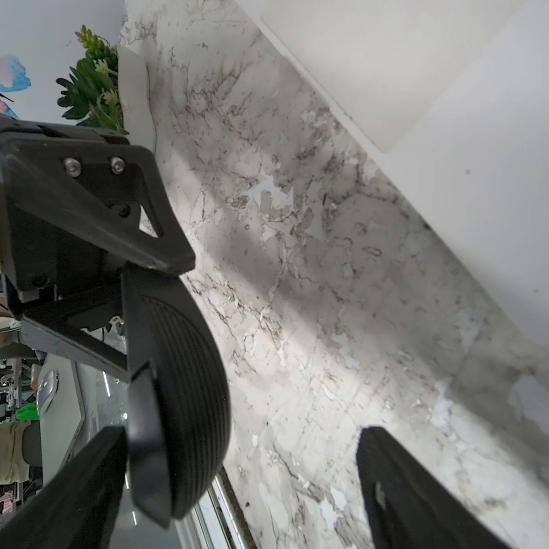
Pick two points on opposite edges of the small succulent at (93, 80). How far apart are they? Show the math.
True size ≈ 6.3 cm
Edge pixels: (59, 84), (116, 78)
Apparent size = √((116 - 59)² + (84 - 78)²) = 57 px
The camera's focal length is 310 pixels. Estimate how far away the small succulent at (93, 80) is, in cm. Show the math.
Depth = focal length · true size / apparent size = 310 · 6.3 / 57 = 34.3 cm
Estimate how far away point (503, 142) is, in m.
0.10
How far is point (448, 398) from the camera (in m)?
0.11
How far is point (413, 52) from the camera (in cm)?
12.3
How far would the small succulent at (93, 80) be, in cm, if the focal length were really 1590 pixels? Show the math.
Depth = focal length · true size / apparent size = 1590 · 6.3 / 57 = 175.7 cm
